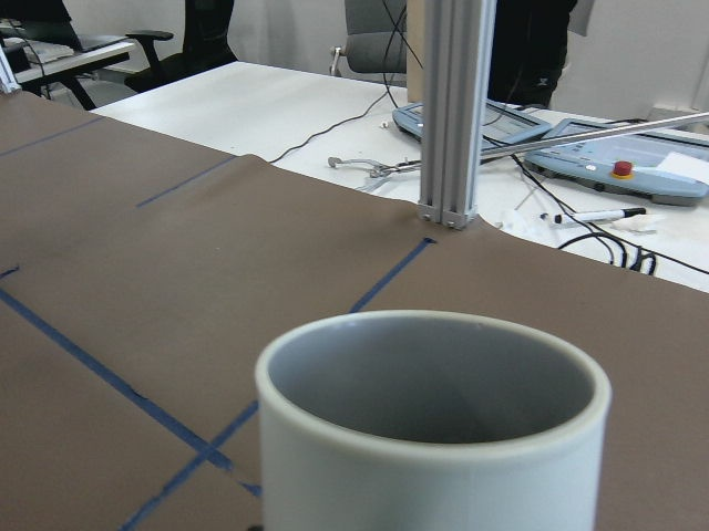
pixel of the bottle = no bottle in view
